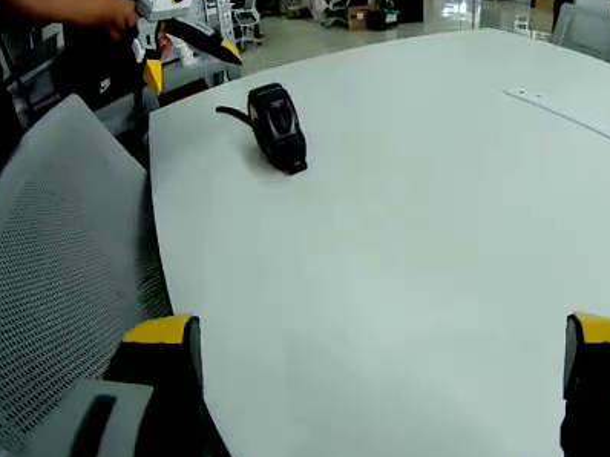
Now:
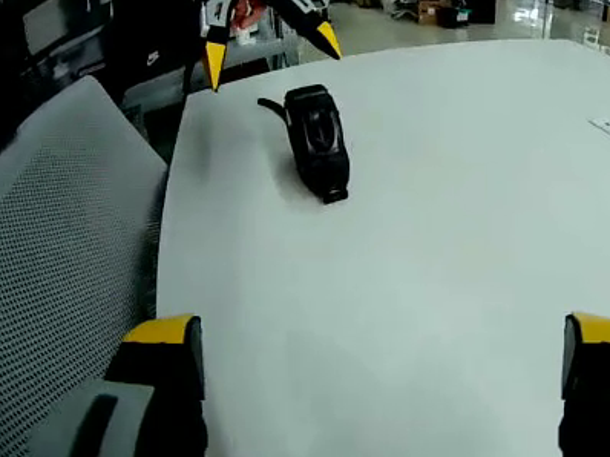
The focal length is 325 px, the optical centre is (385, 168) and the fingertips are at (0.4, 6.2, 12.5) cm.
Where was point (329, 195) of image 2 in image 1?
[293, 167]
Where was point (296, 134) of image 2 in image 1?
[261, 124]
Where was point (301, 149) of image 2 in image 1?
[266, 135]
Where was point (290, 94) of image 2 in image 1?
[252, 92]
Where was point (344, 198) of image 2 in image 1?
[304, 170]
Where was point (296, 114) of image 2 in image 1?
[260, 107]
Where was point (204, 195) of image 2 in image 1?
[187, 188]
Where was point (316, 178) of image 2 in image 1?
[281, 156]
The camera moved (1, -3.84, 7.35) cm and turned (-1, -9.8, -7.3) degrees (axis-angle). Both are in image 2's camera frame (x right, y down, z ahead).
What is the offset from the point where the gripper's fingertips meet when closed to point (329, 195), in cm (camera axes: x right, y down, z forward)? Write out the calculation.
In image 1: (293, 167)
Lens distortion: small
Without the rotation = (293, 167) rotated by (1, 9.8, 7.3) degrees = (352, 154)
Disparity in y = 154 − 195 = -41 px
Pixels from centre = 154 − 168 = -14 px
Depth = (focal length × move down − pixels from centre × move ahead) / disparity = (325 × (-3.84) − (-14) × 7.35) / (-41) = (-1248 − (-102.9)) / (-41) = -1145.1 / (-41) = 27.9 cm
Right of the camera = (x − centre x) × depth / focal length = (329 − 385) × 27.9 / 325 = -4.8 cm
Down from the camera = (y − centre y) × depth / focal length = (195 − 168) × 27.9 / 325 = 2.3 cm
Offset = (right, down, depth) − fingertips = (-4.8, 2.3, 27.9) − (0.4, 6.2, 12.5) = (-5.2, -3.9, 15.4) cm
Between the fingers? no
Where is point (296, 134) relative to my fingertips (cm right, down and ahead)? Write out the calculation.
In image 1: (261, 124)
Lens distortion: too large to triangulate
Depth by eye ≈ 28.2 cm
Right of the camera ≈ -7.9 cm
Down from the camera ≈ -3.1 cm
Offset = (right, down, depth) − fingertips = (-7.9, -3.1, 28.2) − (0.4, 6.2, 12.5) = (-8.3, -9.3, 15.7) cm
Between the fingers? no
